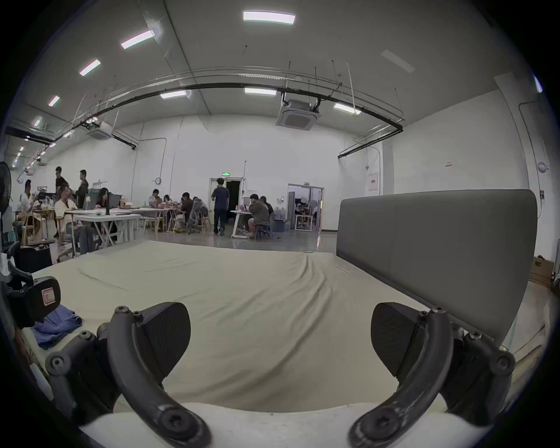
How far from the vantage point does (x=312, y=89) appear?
431.6cm

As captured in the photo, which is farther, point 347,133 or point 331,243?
point 347,133

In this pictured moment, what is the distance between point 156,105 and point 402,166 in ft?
37.997

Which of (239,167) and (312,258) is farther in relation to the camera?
(239,167)

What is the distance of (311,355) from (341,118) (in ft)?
27.346

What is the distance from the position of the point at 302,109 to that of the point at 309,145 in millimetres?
4044

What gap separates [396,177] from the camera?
6.508 m

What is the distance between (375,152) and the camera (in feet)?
23.055

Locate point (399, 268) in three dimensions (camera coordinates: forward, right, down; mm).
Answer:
(702, 622, 230)

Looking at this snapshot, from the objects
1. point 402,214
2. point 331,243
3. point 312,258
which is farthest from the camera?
point 331,243

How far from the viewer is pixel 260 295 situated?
2.134 feet

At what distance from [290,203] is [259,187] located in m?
1.583

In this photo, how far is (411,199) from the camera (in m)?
0.658

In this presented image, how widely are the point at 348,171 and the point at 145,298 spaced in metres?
8.721

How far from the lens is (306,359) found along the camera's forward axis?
1.062 ft

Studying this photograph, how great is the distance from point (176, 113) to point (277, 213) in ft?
22.976

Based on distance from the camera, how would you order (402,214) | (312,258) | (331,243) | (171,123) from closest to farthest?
(402,214), (312,258), (331,243), (171,123)

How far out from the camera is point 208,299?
1.872ft

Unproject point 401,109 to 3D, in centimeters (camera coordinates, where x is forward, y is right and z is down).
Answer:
(420.1, 466.8, -439.3)

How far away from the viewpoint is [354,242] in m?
1.178

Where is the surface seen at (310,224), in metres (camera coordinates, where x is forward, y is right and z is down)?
(7.755, 1.431, 0.026)

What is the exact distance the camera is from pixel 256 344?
1.224 feet
